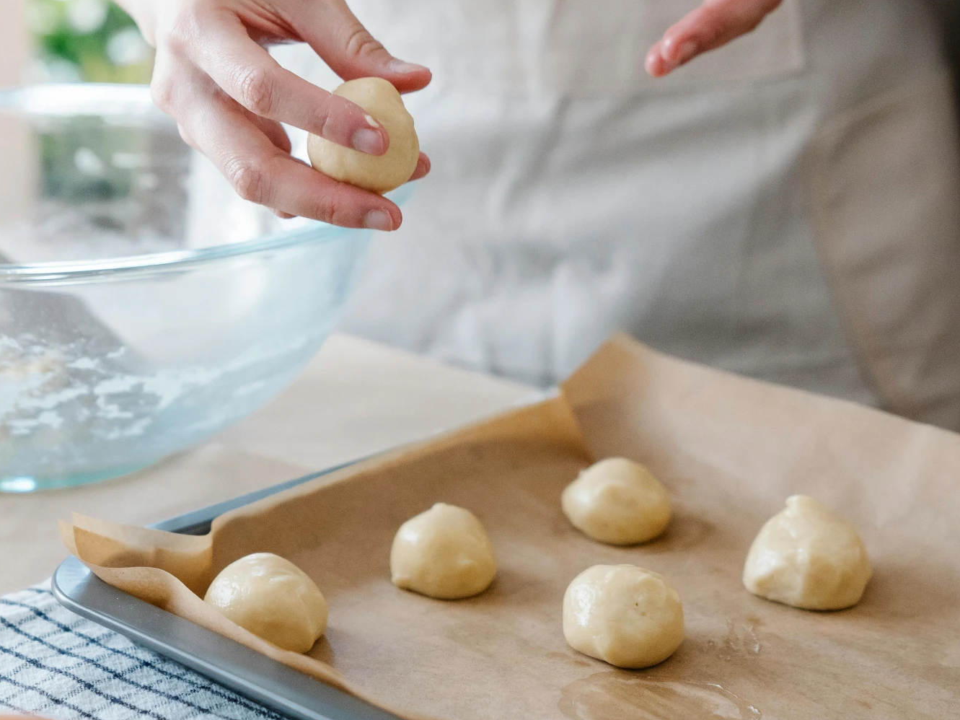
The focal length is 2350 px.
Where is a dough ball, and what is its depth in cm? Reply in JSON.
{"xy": [806, 558], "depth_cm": 75.0}
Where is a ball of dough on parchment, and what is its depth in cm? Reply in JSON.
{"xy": [271, 601], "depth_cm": 71.9}
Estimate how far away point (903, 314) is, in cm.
103.8
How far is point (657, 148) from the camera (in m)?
1.023
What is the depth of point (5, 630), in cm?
71.7
